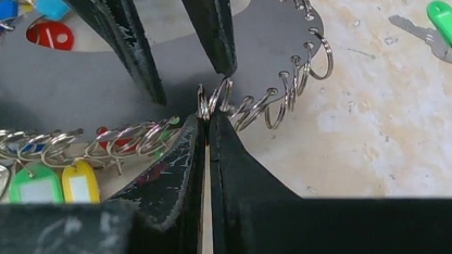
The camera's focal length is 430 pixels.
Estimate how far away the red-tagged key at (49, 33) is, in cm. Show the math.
Real span ≈ 2.3 cm
Endpoints: (28, 29), (73, 38)
Span in the image = √((73 - 28)² + (38 - 29)²) = 46 px
Distance from the camera = focal length · real span / span in the image = 430 · 2.3 / 46 = 21.5 cm
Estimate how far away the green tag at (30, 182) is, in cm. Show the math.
Real span ≈ 2.2 cm
Endpoints: (11, 182), (60, 182)
Span in the image = 60 - 11 = 49 px
Distance from the camera = focal length · real span / span in the image = 430 · 2.2 / 49 = 19.3 cm
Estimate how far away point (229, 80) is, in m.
0.165
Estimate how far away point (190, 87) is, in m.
0.168
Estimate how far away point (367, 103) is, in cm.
25.6
